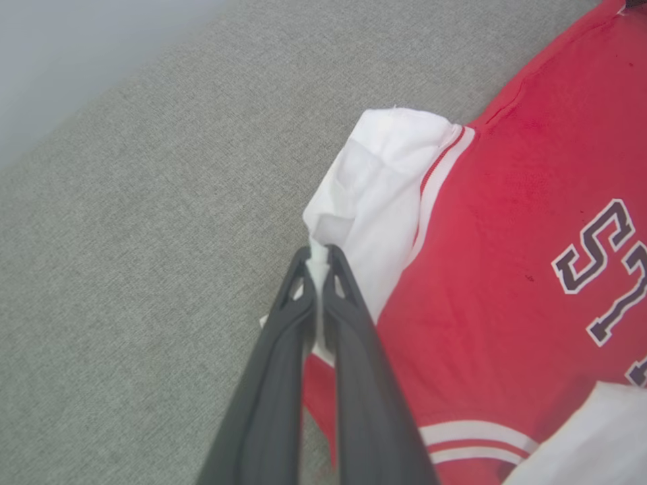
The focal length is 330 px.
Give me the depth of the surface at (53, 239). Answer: about 218 millimeters
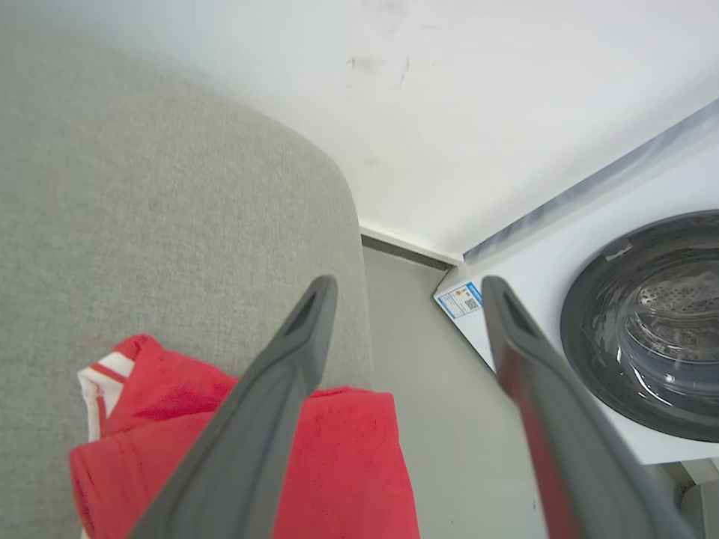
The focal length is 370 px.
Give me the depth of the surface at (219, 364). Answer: about 227 millimeters
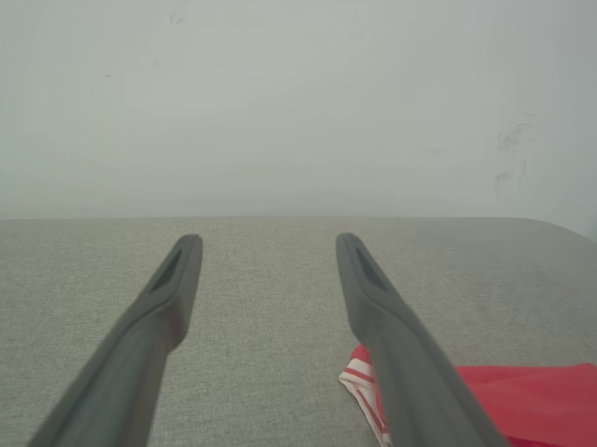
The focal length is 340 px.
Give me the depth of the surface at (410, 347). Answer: about 68 millimeters
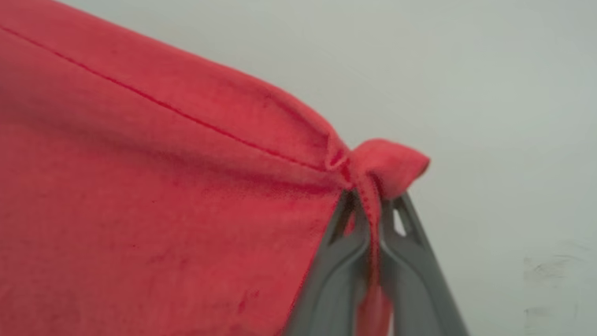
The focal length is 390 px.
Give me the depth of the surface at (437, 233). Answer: about 558 millimeters
